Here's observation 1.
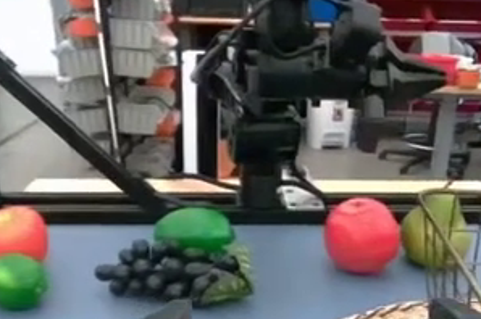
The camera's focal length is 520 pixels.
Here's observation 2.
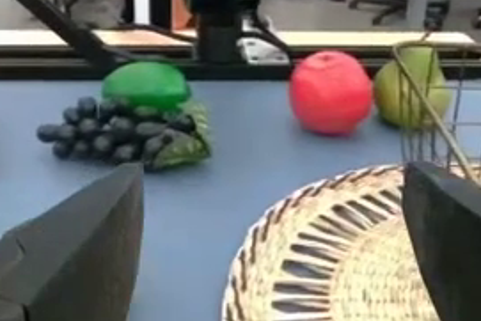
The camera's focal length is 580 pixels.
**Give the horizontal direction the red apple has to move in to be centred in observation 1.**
left

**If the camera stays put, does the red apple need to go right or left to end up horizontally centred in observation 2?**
left

